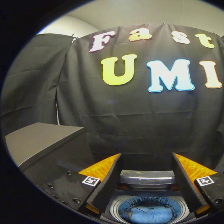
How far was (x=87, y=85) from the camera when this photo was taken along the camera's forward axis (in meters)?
0.904

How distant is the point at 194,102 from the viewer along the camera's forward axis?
55.4 centimetres

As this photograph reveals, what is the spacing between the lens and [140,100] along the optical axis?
75.7 centimetres

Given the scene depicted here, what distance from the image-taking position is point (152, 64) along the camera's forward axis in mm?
674

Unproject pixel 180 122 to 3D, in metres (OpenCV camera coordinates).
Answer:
(0.498, 0.085, 0.619)

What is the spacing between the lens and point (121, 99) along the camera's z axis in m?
0.821

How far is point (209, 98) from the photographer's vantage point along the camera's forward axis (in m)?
0.484

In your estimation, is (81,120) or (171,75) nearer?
(171,75)

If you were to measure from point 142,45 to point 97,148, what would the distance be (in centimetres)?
113.4

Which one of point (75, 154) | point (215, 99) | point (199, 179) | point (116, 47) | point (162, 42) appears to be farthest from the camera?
point (116, 47)

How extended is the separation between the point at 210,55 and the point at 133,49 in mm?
689

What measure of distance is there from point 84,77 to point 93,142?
0.687 meters

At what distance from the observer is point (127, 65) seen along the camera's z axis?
2.564ft

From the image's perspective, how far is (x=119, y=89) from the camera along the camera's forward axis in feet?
2.714

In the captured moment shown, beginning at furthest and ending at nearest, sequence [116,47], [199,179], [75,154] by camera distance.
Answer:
1. [116,47]
2. [75,154]
3. [199,179]

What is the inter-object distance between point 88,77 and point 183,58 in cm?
83.2

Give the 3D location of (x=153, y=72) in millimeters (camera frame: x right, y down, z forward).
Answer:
(289, -353, 681)

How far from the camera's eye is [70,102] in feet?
3.063

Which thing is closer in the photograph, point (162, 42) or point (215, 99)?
point (215, 99)

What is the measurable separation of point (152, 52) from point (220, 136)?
1006 mm

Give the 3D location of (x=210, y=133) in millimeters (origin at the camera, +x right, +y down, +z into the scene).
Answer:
(742, 196, 492)

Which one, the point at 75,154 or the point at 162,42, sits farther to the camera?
the point at 162,42

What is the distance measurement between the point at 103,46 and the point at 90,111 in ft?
2.473
